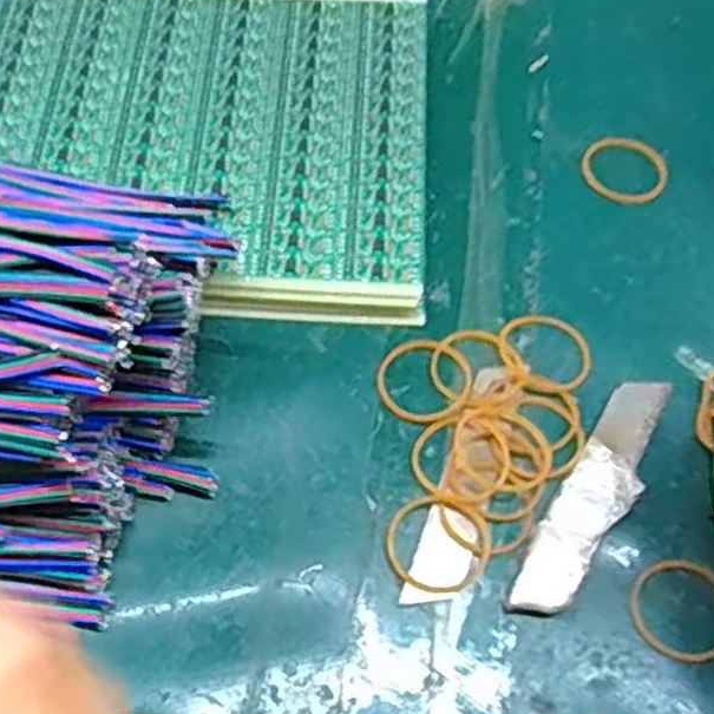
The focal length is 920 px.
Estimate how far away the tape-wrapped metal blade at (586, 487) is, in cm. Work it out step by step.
Edges: (661, 382), (531, 612)
True span ≈ 8.9 cm
Span in the image = √((661 − 531)² + (612 − 382)²) = 264 px
Depth = focal length × true span / span in the image = 920 × 8.9 / 264 = 31.0 cm
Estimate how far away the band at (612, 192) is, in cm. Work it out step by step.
Edges: (579, 171), (669, 171)
True span ≈ 3.7 cm
Span in the image = 669 − 579 = 90 px
Depth = focal length × true span / span in the image = 920 × 3.7 / 90 = 37.8 cm
